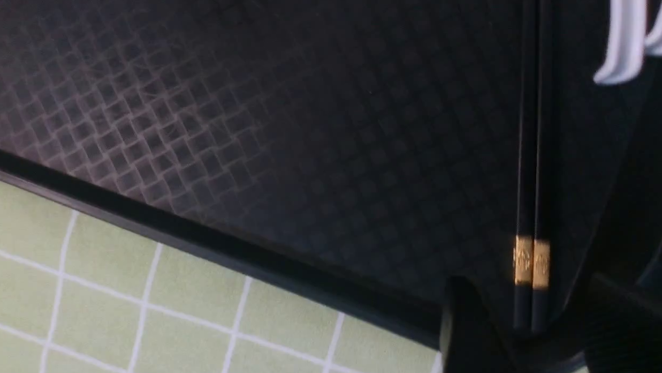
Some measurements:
How far into the scene is the chopsticks seen at 531,155, counting from the camera, in centimeters?
Answer:
~20.9 cm
I want the one farther from the camera, pixel 534,362 or pixel 132,350.
Answer:
Pixel 132,350
Can you tell if pixel 1,231 is closer to the camera than pixel 472,116?
Answer:
No
How far away does pixel 583,207 sit from the point where this was shot, in centimeters?
Answer:
~20.7 cm
What's the range from the camera to pixel 523,355, in centimeters?
Answer:
~21.4 cm
How far off is pixel 70,35 from whoever took this picture, in centimeters?
Answer:
~23.5 cm
Tell me the distance between pixel 523,355 and the chopsticks seen at 531,155. Give it in centimeters.
Answer:
~8.8 cm
